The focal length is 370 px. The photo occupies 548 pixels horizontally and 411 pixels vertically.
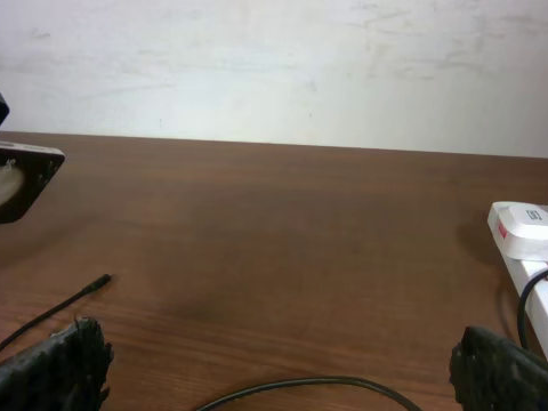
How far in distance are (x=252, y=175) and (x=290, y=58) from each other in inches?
7.41

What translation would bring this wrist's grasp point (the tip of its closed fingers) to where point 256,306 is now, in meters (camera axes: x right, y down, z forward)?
(-0.018, 0.053, 0.228)

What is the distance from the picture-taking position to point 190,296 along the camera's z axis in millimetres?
337

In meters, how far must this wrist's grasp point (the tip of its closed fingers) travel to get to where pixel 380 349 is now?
0.215

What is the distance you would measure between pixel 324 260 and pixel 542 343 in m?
0.188

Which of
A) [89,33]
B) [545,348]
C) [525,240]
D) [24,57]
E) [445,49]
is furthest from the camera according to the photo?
[24,57]

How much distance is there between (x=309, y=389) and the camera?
0.255 m

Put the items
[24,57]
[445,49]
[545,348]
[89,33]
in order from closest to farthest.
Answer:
[545,348] < [445,49] < [89,33] < [24,57]

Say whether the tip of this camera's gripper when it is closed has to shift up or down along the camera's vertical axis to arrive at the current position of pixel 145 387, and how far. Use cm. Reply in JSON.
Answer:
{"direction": "down", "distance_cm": 9.4}

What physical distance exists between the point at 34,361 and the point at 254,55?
560 millimetres

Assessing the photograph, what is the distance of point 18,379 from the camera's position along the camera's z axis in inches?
2.63

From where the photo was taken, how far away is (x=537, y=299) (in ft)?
0.937

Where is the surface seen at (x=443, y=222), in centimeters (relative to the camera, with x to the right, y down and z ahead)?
(19.5, 1.9, 42.0)

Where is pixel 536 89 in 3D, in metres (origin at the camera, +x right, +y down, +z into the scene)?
(0.371, -0.164, 0.508)

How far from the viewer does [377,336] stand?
0.291 metres

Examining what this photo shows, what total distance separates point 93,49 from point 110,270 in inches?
16.78

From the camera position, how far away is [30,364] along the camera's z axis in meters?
0.070

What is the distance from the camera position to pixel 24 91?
2.251 feet

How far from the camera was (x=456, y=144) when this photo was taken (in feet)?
1.876

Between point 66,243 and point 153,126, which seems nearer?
point 66,243

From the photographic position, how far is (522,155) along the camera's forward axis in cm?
55.9

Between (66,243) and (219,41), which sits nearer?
(66,243)

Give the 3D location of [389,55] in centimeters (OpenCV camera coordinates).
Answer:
(16.7, -21.6, 52.7)

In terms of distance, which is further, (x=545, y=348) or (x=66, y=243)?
(x=66, y=243)

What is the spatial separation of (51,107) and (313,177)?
515 mm

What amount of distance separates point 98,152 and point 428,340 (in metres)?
0.580

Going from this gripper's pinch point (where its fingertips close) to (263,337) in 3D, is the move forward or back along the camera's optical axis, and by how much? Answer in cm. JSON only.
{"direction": "forward", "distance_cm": 20.0}
